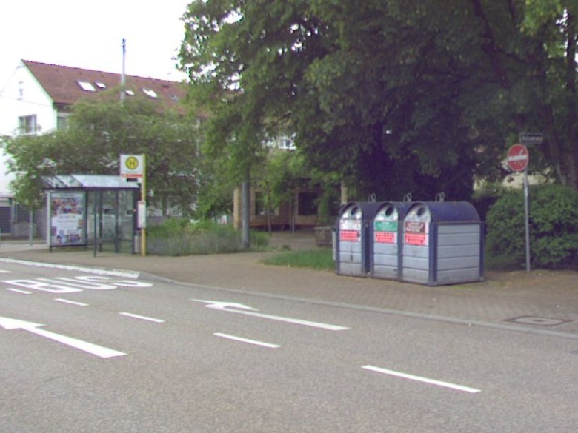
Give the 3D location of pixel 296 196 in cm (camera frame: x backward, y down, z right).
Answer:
(-4647, -120, 63)

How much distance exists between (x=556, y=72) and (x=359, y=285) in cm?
670

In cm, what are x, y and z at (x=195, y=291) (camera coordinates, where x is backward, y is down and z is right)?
(-1712, 161, -199)

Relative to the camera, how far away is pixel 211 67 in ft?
67.9

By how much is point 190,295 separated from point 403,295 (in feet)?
16.1

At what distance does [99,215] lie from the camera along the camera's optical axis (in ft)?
96.8

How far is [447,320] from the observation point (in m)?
11.0

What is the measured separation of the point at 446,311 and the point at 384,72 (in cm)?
780

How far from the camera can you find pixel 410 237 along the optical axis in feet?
49.1

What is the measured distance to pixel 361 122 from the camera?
2105 centimetres

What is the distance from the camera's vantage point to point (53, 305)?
1520cm

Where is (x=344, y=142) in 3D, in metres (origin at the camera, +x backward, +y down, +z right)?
(-21.09, -2.06, 1.60)

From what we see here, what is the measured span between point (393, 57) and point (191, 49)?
702 cm

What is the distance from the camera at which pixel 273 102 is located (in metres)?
21.7

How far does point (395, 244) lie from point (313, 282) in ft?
8.81

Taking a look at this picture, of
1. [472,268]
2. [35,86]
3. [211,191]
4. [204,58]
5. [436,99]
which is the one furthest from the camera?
[35,86]

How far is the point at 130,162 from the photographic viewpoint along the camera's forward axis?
30344 mm

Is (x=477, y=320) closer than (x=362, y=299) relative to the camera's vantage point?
Yes

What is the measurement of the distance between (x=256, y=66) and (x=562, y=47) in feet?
26.5

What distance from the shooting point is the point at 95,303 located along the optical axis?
15.6 metres

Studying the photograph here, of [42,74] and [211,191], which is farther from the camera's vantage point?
[42,74]

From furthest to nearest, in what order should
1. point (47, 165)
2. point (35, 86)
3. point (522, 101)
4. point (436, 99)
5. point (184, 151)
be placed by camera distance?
point (35, 86)
point (184, 151)
point (47, 165)
point (436, 99)
point (522, 101)

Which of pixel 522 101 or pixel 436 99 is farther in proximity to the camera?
pixel 436 99
